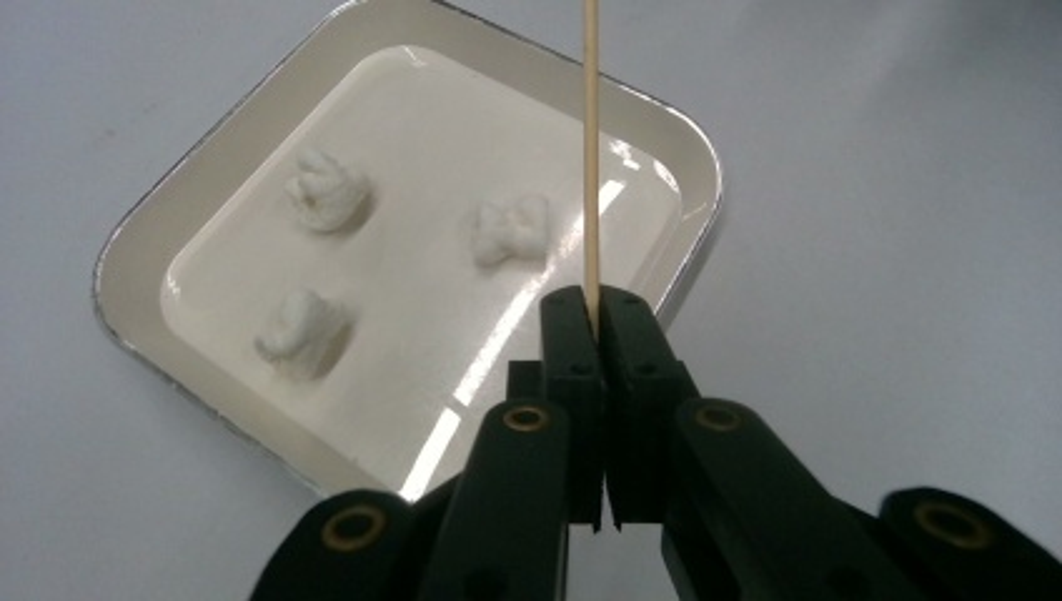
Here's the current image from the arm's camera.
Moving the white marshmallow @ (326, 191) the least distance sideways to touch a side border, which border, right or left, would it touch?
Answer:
Left
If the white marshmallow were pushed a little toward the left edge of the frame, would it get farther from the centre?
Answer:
Yes
